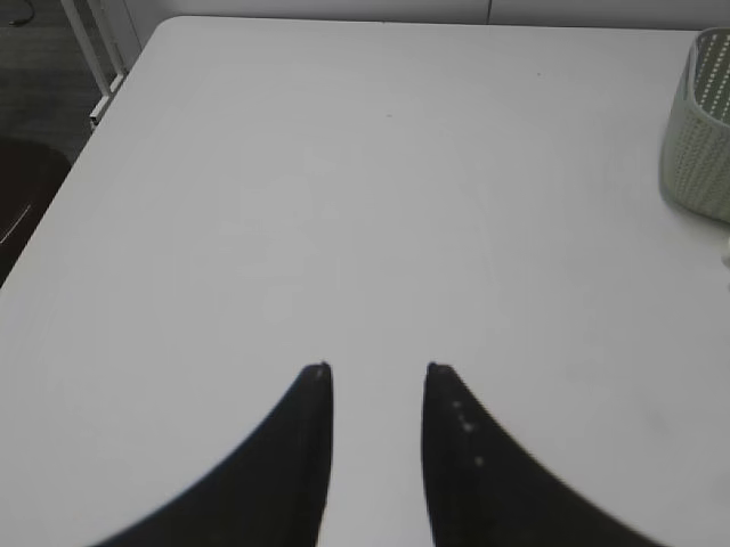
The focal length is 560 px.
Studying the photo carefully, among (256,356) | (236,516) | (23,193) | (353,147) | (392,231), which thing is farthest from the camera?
(23,193)

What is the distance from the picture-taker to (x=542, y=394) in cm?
34.6

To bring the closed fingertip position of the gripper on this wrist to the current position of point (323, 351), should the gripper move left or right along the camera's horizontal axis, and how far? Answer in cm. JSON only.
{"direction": "left", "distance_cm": 3.0}

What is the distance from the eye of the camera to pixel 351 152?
0.490m

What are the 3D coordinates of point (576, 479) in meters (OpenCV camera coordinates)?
(0.118, 0.125, 0.316)

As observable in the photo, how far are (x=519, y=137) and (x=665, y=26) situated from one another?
10.00 inches

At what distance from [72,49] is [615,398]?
2153 mm

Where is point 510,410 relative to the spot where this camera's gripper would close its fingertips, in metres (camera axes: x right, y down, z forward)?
(0.085, 0.059, 0.220)

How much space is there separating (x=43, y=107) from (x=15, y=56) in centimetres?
37.6

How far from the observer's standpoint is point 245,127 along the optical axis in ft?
1.700

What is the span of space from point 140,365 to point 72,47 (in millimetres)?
1993

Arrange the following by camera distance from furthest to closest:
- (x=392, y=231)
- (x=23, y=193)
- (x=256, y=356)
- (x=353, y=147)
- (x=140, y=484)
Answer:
(x=23, y=193) → (x=353, y=147) → (x=392, y=231) → (x=256, y=356) → (x=140, y=484)

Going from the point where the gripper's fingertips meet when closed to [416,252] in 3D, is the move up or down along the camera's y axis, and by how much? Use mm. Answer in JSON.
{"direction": "up", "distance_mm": 37}

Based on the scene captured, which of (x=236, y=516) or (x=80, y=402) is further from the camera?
(x=80, y=402)

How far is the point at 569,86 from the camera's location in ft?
1.756

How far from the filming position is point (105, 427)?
1.135 feet

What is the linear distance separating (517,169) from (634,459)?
0.240 m

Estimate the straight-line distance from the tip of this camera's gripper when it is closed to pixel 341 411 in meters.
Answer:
0.244

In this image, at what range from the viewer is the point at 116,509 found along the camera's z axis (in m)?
0.316

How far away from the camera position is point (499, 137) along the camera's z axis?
0.495 meters

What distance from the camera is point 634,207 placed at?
43.8 centimetres

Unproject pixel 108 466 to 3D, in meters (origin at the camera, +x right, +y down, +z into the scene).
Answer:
(-0.150, 0.124, 0.332)

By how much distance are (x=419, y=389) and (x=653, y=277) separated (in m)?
0.185

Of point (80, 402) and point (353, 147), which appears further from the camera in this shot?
point (353, 147)

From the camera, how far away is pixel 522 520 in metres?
0.066

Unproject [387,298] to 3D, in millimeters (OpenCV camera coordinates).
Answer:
(16, 30, 394)

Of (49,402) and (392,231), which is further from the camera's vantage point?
(392,231)
